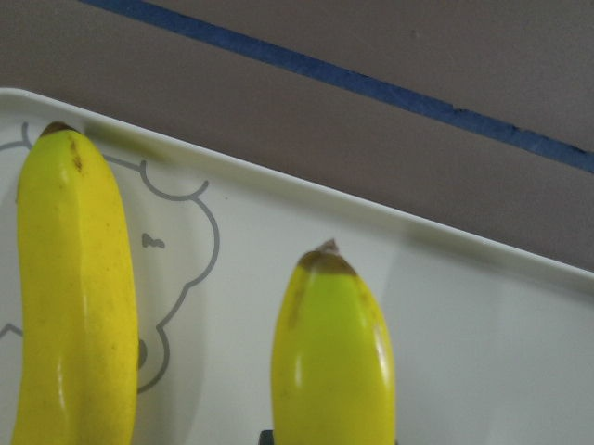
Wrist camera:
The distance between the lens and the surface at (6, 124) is 7.6 in.
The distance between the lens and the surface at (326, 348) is 4.7 in.
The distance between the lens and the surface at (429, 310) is 7.6 in.
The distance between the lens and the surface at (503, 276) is 7.7 in.
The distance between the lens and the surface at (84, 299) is 6.0 in.
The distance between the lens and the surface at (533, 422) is 7.5 in.
